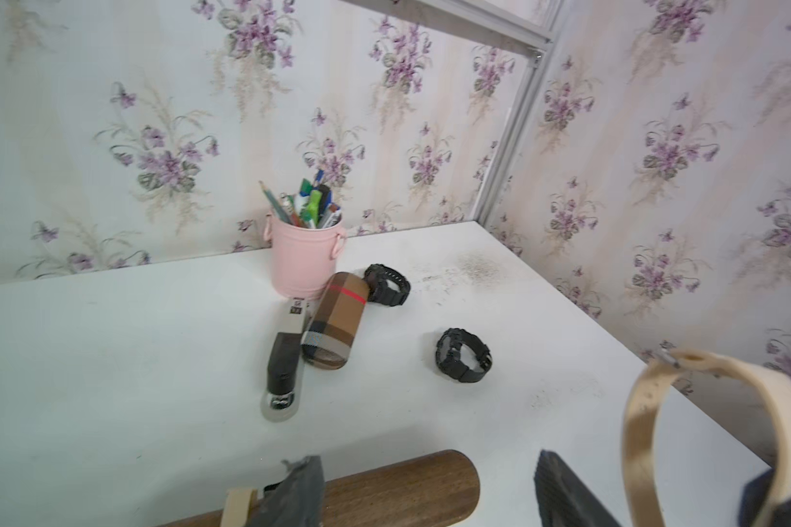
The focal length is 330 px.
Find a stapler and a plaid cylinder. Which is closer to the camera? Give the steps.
Stapler: at (282, 367), depth ≈ 32.4 cm
Plaid cylinder: at (336, 321), depth ≈ 41.8 cm
Comparison: 32.4 < 41.8
Closer: stapler
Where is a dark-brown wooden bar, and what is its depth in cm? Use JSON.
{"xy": [401, 494], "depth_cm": 24.7}
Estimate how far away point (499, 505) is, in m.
0.344
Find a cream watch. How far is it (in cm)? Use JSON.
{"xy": [644, 442], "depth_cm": 13.2}
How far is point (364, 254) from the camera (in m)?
0.612
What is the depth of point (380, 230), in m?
0.728
